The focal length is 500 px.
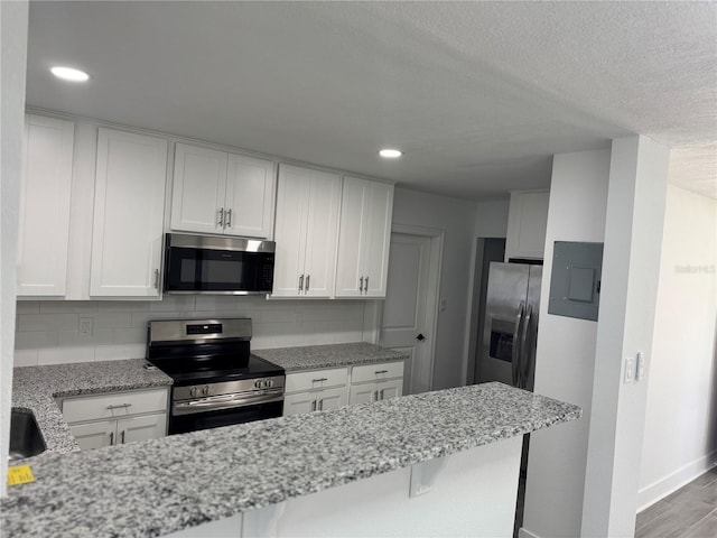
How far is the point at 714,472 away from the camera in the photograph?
4492mm

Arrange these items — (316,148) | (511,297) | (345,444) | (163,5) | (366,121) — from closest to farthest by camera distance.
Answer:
(345,444), (163,5), (366,121), (316,148), (511,297)

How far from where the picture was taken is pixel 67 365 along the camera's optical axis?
119 inches

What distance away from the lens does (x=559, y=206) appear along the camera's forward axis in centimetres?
290

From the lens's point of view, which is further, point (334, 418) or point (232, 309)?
point (232, 309)

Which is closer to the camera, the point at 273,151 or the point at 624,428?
the point at 624,428

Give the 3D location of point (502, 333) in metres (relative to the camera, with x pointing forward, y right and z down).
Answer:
(3.96, 1.15, 0.51)

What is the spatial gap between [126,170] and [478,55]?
222 centimetres

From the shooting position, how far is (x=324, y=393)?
369 cm

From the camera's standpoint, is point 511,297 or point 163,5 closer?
point 163,5

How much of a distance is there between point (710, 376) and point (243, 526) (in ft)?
16.0

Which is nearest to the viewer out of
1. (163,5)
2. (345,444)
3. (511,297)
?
(345,444)

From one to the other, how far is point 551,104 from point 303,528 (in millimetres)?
1807

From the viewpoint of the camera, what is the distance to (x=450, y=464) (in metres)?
1.58

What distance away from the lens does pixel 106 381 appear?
2773 millimetres

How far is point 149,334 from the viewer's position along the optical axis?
332cm

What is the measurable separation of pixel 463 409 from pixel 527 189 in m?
3.18

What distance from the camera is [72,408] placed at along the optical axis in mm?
2623

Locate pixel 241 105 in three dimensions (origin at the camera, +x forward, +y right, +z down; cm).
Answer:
(236, -56, -78)

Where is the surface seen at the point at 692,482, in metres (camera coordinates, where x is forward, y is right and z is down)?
(4.22, 2.85, 1.82)

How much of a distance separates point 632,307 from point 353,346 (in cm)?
235

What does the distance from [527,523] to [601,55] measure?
8.61 ft

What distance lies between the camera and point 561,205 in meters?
2.89
